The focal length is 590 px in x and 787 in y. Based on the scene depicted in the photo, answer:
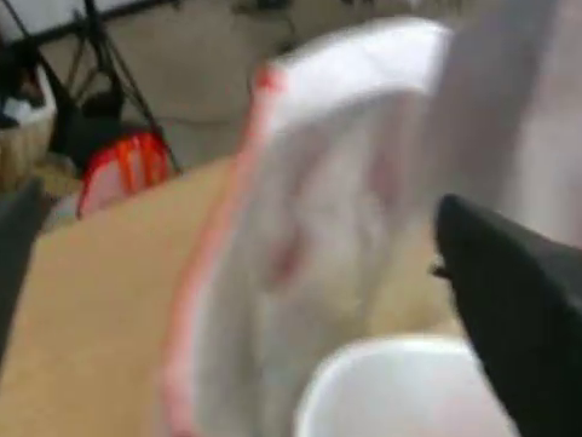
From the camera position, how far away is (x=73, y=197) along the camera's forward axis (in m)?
1.681

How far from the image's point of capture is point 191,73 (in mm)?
2468

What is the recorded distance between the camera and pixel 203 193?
0.710 meters

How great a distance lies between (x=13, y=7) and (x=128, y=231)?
7.754ft

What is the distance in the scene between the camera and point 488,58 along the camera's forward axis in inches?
13.26

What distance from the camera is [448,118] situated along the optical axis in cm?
34.5

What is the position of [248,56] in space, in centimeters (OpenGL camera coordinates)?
(-18.9, 52.7, -256.3)

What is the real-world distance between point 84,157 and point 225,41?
0.947m

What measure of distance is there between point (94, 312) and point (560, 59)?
43.8 cm

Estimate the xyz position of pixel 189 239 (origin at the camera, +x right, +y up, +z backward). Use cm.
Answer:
(-11.4, -1.7, -65.2)

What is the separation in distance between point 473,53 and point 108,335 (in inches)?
15.36

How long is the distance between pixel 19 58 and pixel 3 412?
1951mm

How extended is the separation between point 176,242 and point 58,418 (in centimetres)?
20.5

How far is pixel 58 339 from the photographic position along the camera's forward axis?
1.826 ft

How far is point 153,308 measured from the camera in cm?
58.8

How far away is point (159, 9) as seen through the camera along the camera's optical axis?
2.857 m

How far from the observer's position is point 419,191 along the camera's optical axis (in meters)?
0.362

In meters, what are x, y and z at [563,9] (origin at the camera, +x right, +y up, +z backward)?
(0.143, 0.084, -0.343)
